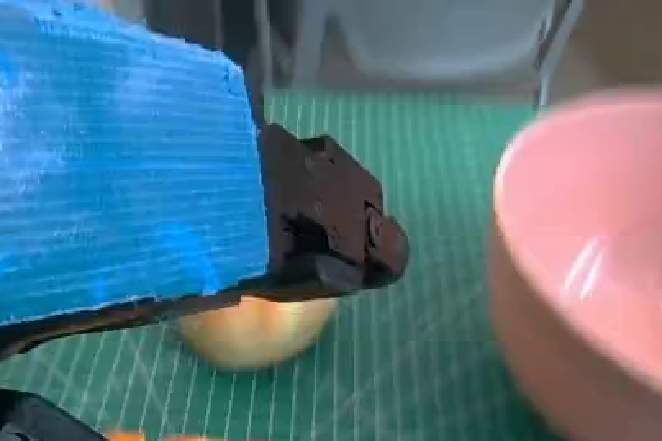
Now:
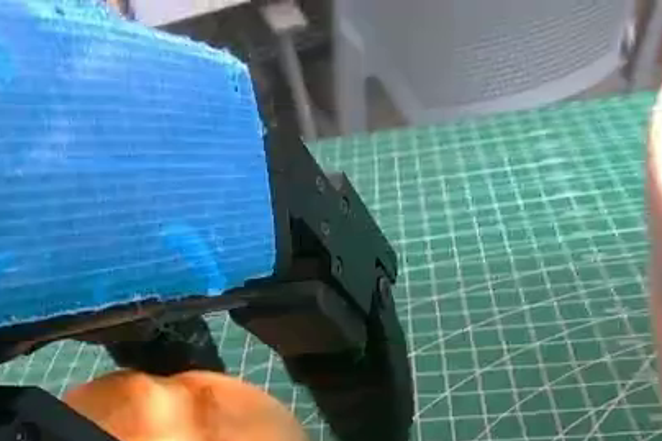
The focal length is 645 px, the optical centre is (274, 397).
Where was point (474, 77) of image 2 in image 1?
[418, 35]
